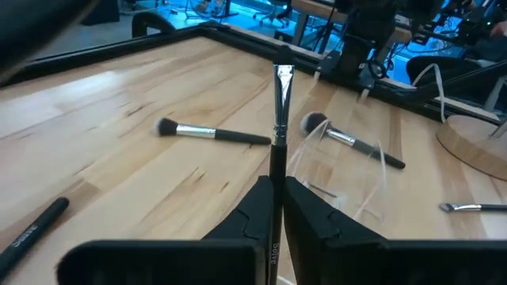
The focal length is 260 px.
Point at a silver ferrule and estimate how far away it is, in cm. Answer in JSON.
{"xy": [185, 130], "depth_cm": 31.7}
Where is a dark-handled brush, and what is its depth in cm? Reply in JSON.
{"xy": [168, 127], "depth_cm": 30.9}
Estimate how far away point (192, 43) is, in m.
0.600
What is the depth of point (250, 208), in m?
0.075
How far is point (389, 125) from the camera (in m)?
0.462
